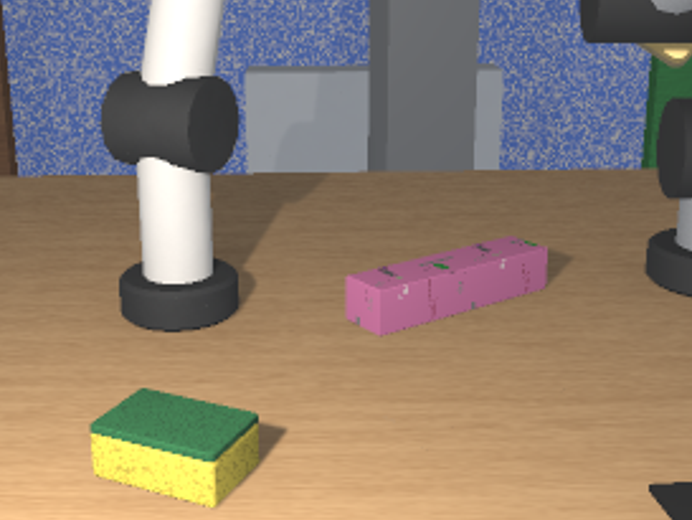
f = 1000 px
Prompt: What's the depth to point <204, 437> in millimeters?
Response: It's roughly 571 mm from the lens.

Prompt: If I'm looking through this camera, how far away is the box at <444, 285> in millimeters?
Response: Looks like 829 mm.

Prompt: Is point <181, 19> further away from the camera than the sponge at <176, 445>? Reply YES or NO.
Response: YES.

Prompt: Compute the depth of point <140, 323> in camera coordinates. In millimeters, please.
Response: 808 mm, roughly.

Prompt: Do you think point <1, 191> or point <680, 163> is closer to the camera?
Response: It looks like point <680, 163> is nearer.

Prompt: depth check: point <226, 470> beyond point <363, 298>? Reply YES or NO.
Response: NO.

